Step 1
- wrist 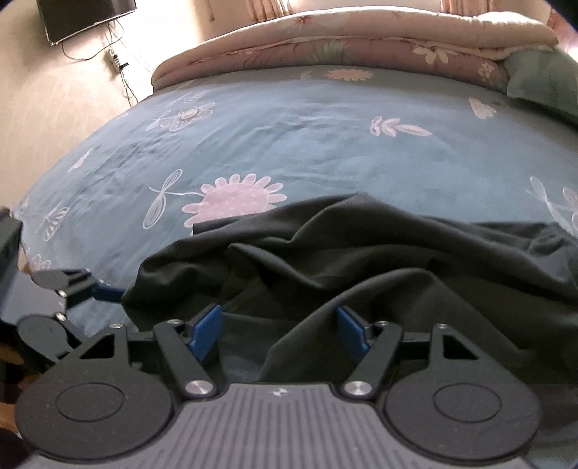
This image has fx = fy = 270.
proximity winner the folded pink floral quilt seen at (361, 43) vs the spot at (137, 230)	The spot at (137, 230).
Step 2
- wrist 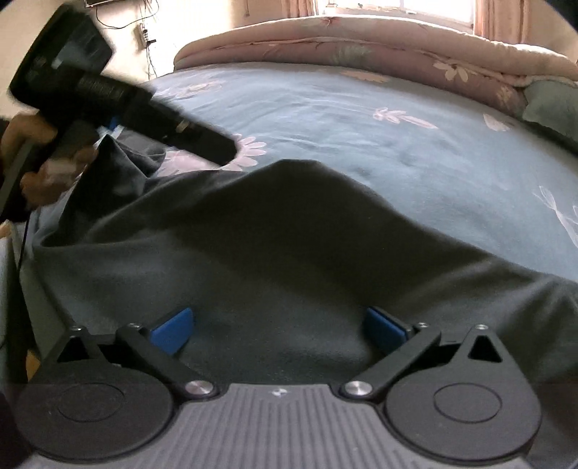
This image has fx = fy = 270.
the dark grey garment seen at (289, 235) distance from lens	7 inches.
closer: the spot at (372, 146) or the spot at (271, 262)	The spot at (271, 262).
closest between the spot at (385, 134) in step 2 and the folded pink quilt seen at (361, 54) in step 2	The spot at (385, 134) in step 2.
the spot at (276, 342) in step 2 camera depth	5 inches.
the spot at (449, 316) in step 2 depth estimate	5 inches.
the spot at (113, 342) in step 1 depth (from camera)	3 inches.
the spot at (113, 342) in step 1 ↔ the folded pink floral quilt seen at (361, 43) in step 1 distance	38 inches.
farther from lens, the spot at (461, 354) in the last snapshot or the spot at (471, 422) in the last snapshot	The spot at (461, 354) in the last snapshot.
